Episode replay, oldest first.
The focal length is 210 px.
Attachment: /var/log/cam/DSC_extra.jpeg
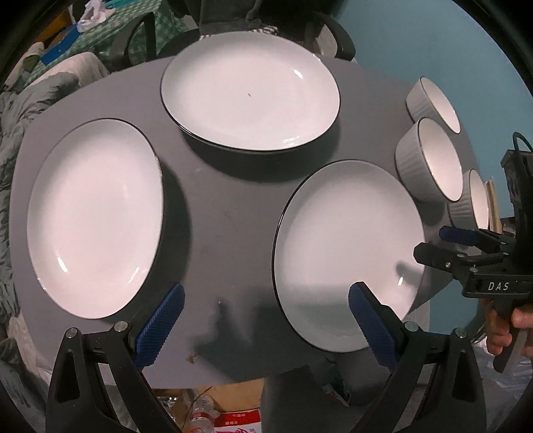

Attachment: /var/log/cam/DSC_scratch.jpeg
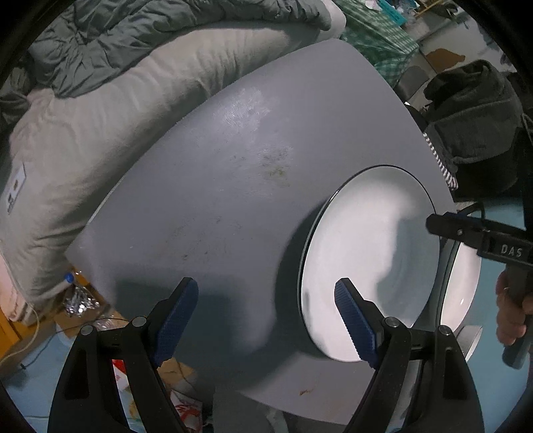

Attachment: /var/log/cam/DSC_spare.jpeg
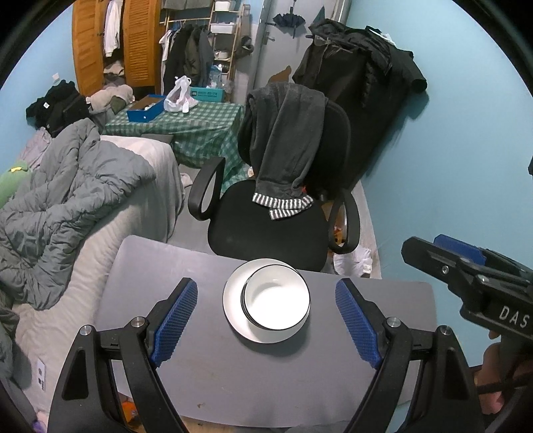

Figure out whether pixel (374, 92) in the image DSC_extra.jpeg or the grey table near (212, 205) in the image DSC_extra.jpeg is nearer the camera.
grey table near (212, 205) in the image DSC_extra.jpeg
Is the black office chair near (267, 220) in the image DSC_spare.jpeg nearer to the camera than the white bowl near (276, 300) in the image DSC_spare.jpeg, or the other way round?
white bowl
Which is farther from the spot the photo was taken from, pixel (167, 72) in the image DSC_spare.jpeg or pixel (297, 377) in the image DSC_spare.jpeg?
pixel (167, 72) in the image DSC_spare.jpeg
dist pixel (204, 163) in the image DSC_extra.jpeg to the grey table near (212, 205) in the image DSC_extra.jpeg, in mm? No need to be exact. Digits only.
39
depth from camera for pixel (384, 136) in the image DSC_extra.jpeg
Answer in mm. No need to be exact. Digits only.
211
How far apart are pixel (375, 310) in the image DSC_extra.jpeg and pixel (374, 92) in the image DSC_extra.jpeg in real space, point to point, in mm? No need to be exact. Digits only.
292
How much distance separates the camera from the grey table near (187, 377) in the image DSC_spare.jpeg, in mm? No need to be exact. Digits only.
291
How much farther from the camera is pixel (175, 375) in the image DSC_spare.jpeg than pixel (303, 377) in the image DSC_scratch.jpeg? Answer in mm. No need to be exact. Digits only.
124
